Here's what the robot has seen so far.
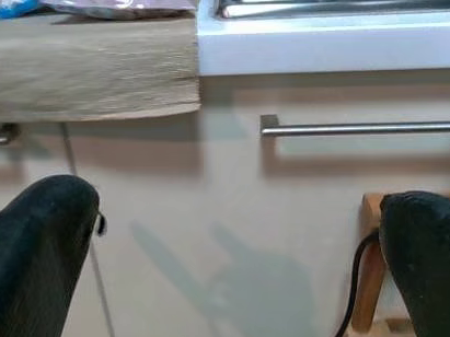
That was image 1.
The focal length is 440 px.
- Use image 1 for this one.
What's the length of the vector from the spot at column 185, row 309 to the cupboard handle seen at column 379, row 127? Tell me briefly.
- Around 30.4 centimetres, point to point.
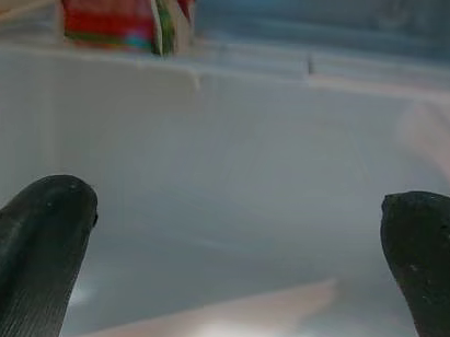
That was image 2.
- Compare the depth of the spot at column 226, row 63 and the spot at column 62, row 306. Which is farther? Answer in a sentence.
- I'd go with the spot at column 226, row 63.
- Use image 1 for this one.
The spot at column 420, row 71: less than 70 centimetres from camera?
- Yes
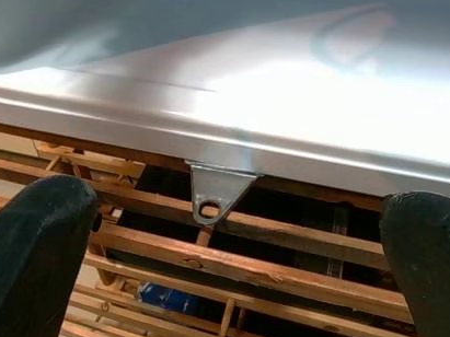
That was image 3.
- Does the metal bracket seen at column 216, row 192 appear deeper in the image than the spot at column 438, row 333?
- Yes
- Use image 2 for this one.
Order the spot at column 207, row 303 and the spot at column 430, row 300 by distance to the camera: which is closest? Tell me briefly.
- The spot at column 430, row 300, I think.
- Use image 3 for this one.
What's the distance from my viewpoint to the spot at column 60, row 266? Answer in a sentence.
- It's about 7.9 centimetres away.
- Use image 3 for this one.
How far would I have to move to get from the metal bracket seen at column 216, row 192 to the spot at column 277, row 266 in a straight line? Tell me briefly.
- Close to 5.3 centimetres.
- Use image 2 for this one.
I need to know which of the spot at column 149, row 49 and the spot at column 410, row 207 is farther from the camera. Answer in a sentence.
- I'd go with the spot at column 149, row 49.
